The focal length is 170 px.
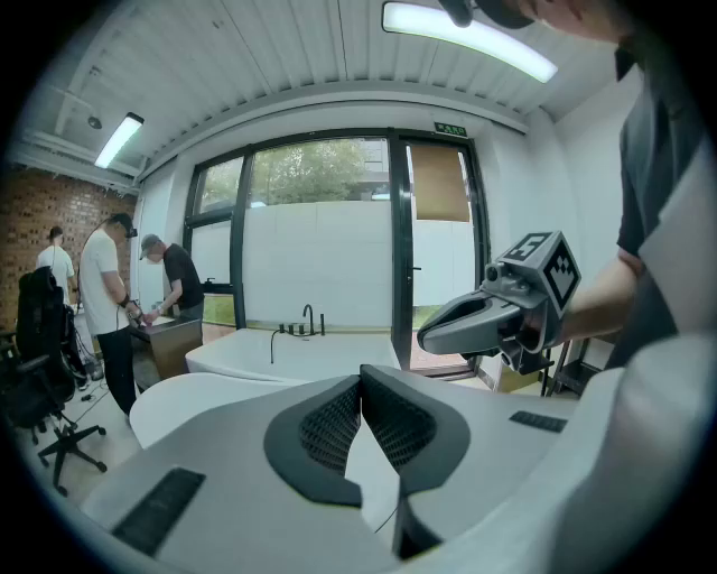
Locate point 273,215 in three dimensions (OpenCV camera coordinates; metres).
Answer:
(-0.880, -0.712, 1.528)

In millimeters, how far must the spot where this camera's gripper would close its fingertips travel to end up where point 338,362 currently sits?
1143

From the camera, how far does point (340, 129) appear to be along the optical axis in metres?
1.394

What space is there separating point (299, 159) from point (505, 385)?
3025 mm

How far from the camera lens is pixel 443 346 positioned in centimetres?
15.0

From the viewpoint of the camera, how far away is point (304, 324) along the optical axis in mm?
1546

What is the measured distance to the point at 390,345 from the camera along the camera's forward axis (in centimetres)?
131.0

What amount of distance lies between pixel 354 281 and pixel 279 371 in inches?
37.38

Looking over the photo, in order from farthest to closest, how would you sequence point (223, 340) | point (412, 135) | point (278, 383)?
point (412, 135), point (223, 340), point (278, 383)

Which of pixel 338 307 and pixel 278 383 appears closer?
pixel 278 383

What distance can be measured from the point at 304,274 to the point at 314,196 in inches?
30.07

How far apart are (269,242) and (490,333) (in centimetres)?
181.5

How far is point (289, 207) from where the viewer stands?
151.8 centimetres

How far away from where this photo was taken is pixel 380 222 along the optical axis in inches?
59.09

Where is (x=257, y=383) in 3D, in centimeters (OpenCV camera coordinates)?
(-53.6, 50.6, 72.1)

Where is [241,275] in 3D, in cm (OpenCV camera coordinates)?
(-125.6, -11.4, 156.1)

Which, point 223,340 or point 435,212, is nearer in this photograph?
point 223,340

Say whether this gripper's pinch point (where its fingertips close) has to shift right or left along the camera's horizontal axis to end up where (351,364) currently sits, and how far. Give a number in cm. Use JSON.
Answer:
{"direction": "left", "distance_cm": 7.5}

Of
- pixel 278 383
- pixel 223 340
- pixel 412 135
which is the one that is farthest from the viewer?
pixel 412 135

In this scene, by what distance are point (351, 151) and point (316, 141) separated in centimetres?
41.7

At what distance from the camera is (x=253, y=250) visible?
155.4 centimetres

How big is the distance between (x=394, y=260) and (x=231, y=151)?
2.359 meters

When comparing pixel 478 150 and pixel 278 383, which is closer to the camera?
pixel 278 383

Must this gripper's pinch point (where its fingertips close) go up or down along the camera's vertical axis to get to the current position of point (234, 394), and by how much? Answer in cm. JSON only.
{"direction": "down", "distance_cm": 54.1}

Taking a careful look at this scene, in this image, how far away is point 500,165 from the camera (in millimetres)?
1098

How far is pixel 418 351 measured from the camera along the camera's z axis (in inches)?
62.09

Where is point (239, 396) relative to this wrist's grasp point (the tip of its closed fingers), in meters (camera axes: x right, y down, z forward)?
(-0.671, 0.548, 0.595)
